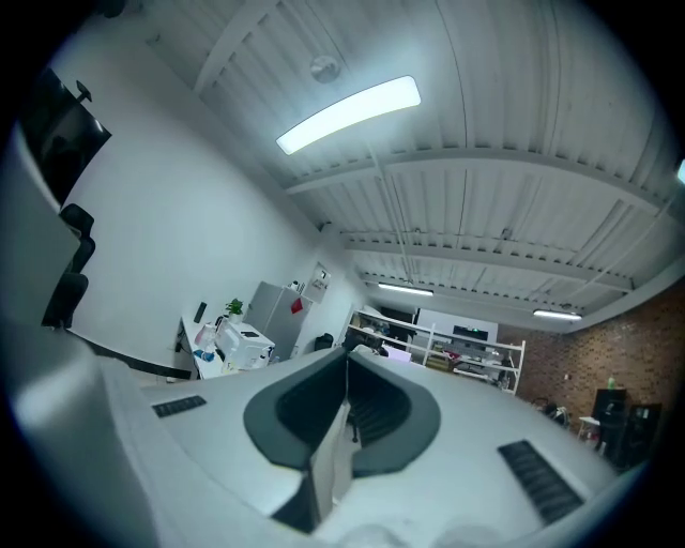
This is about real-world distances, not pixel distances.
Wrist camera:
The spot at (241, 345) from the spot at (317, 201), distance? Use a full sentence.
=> The spot at (317, 201) lies at a distance from the spot at (241, 345) of about 220 cm.
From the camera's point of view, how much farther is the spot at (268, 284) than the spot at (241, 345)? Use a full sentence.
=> How much farther the spot at (268, 284) is than the spot at (241, 345) from the camera: 91 cm.
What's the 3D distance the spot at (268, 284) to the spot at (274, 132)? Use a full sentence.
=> The straight-line distance between the spot at (268, 284) and the spot at (274, 132) is 179 cm.
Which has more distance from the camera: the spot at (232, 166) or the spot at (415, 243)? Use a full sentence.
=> Of the spot at (415, 243) and the spot at (232, 166), the one farther from the camera is the spot at (415, 243).
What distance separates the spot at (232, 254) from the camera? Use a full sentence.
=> The range from the camera to the spot at (232, 254) is 164 cm.
